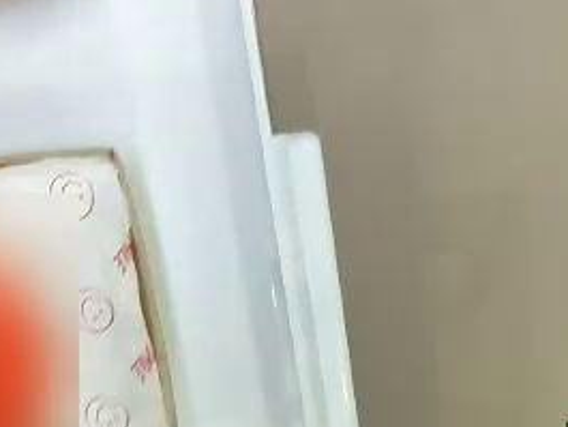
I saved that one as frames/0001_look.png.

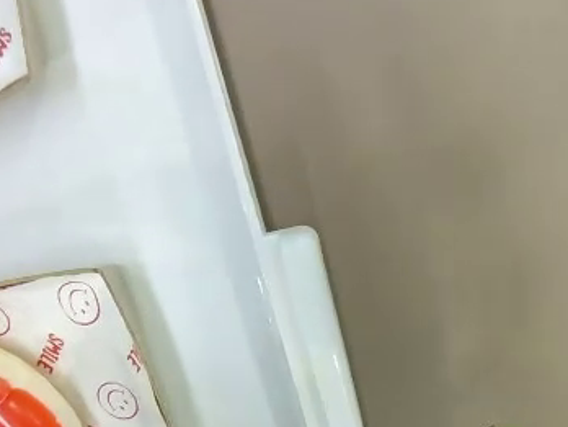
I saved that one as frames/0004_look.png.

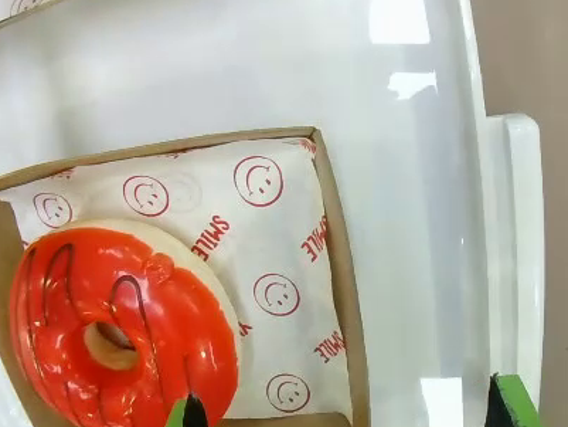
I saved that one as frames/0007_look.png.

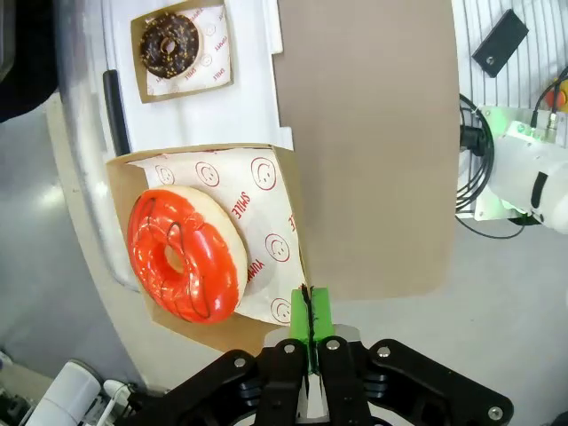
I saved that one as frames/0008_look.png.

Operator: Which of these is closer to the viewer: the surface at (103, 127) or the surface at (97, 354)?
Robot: The surface at (103, 127)
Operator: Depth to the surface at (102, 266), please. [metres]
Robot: 1.738 m
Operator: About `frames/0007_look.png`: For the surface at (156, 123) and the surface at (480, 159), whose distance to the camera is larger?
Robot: The surface at (156, 123)
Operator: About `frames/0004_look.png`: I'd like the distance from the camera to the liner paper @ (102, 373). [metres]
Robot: 0.213 m
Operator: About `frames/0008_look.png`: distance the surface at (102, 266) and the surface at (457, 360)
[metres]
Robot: 2.213 m
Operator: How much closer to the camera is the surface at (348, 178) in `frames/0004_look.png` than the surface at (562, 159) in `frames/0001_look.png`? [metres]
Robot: 0.080 m
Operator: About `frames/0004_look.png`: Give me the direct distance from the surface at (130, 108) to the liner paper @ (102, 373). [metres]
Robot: 0.100 m
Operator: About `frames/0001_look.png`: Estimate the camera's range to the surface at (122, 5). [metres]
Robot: 0.259 m
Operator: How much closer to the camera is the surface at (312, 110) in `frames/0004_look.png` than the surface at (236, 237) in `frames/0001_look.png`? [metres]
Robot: 0.083 m
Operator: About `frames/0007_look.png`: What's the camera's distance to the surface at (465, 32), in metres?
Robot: 0.139 m
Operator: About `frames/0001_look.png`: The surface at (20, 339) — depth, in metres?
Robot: 0.267 m
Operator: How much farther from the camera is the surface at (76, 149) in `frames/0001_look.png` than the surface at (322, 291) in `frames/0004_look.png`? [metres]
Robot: 0.093 m
